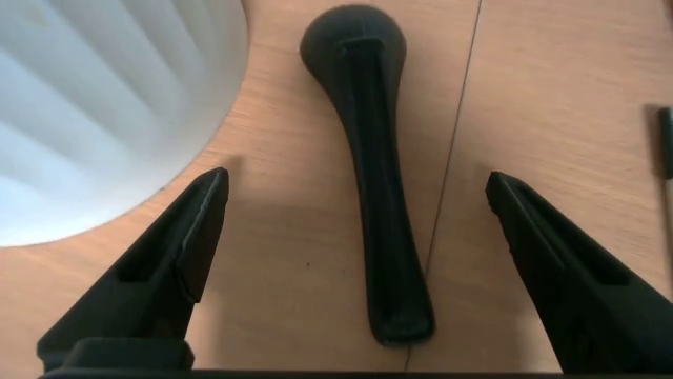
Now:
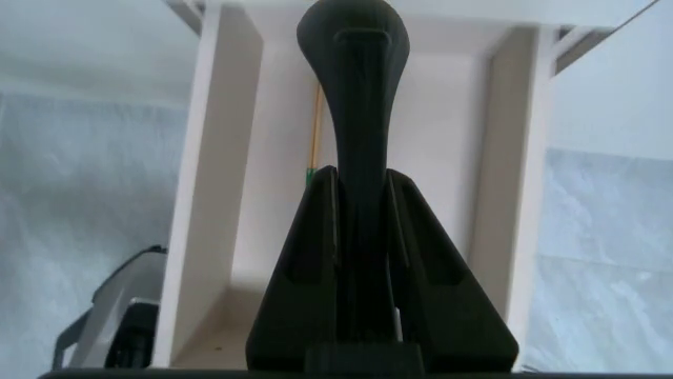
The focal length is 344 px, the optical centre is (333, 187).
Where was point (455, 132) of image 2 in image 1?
out of view
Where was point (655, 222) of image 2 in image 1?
out of view
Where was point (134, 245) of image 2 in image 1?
out of view
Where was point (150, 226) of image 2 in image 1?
out of view
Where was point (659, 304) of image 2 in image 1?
out of view
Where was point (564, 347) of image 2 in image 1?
out of view
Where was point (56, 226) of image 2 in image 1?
out of view
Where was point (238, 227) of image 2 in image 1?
out of view
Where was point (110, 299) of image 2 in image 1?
out of view
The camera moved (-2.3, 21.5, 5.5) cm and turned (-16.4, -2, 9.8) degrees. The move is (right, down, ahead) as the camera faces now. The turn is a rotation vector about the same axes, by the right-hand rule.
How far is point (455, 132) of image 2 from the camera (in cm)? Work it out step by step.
Match in image 1: out of view, so can't triangulate
Depth by eye ≈ 45.4 cm
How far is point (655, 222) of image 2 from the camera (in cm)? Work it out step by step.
Match in image 1: out of view, so can't triangulate
Depth by eye ≈ 71.6 cm
